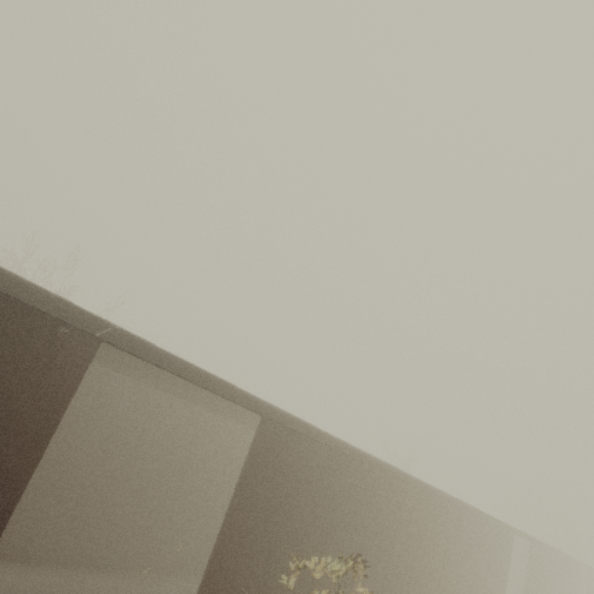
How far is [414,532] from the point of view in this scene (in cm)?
1037

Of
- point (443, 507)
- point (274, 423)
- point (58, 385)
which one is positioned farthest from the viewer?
point (443, 507)

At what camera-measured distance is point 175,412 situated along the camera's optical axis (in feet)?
30.7

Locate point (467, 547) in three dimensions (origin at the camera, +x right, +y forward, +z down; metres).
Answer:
(5.14, 12.96, 7.58)

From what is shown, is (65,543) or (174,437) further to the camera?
(174,437)

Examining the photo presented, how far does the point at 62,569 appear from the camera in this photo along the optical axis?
751 centimetres

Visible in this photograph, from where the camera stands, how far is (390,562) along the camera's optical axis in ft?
31.4

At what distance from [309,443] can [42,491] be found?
463cm

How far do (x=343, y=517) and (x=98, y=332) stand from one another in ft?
19.7

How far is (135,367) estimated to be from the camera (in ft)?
26.8

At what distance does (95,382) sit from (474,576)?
12.8 metres

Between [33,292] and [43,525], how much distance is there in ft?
17.9

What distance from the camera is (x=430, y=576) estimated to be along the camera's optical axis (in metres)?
11.1

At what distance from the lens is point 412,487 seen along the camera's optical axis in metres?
10.3

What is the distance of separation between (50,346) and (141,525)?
6.00 metres

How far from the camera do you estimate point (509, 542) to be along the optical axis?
1593 centimetres

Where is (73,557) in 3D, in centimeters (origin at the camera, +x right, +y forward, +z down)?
(-401, 785, 471)

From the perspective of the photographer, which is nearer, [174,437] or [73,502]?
[73,502]

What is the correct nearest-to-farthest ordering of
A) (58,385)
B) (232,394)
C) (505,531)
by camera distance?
(58,385), (232,394), (505,531)

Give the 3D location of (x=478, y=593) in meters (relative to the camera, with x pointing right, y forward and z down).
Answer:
(5.81, 13.73, 9.51)

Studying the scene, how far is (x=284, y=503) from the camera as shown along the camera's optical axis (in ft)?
22.9

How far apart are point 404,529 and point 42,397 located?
8.74m

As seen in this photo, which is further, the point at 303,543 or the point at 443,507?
the point at 443,507
